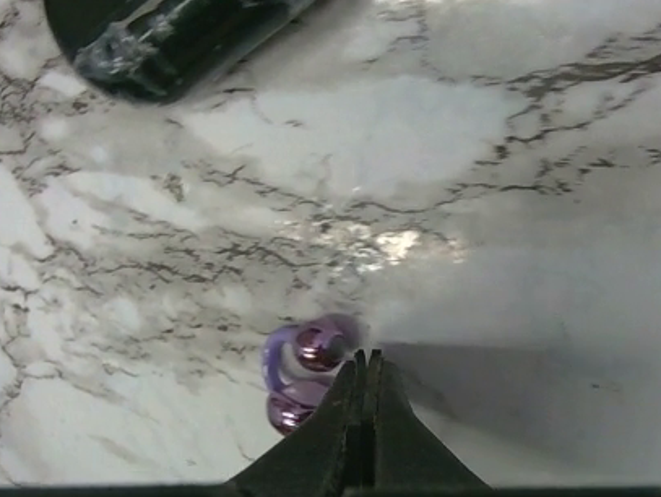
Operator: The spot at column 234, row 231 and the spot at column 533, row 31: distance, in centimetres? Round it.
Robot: 8
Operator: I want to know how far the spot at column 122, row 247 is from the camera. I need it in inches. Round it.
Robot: 7
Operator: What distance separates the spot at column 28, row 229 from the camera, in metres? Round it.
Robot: 0.20
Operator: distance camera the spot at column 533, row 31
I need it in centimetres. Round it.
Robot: 11
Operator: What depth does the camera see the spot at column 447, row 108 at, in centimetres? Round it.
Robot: 12
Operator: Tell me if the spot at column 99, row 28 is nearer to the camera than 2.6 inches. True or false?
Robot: false
